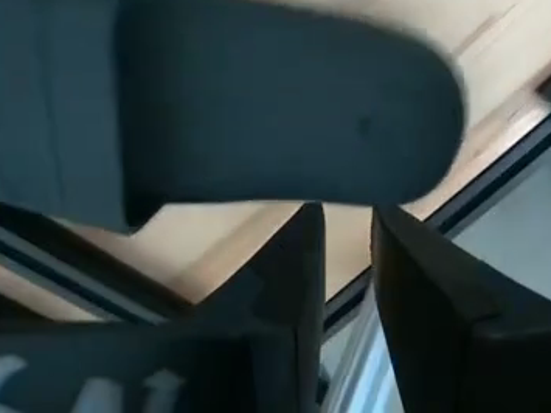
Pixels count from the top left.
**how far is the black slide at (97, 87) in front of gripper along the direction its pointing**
The black slide at (97, 87): 45 mm.

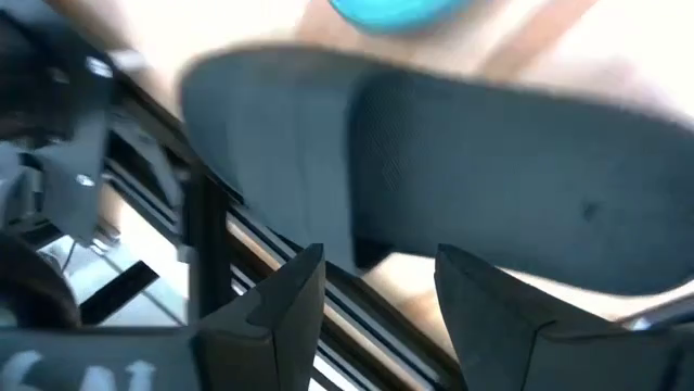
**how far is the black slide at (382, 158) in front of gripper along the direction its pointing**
The black slide at (382, 158): 50 mm.

